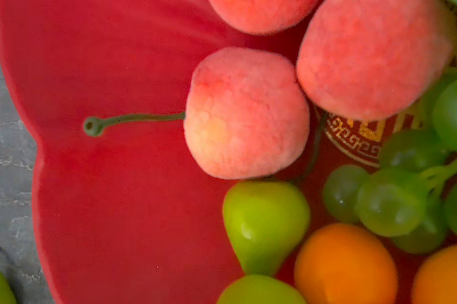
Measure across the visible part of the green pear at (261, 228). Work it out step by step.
Physical span ≈ 2.8 cm
Opposite edges: (225, 228), (307, 228)
Span in pixels = 307 - 225 = 82 px
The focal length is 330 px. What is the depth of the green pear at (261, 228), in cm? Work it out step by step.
Distance from the camera = focal length × physical span / span in pixels = 330 × 2.8 / 82 = 11.3 cm
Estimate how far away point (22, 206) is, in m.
0.188
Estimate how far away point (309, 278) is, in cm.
10.6
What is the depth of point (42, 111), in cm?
10.9
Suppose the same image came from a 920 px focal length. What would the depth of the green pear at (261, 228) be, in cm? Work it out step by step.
Distance from the camera = focal length × physical span / span in pixels = 920 × 2.8 / 82 = 31.4 cm
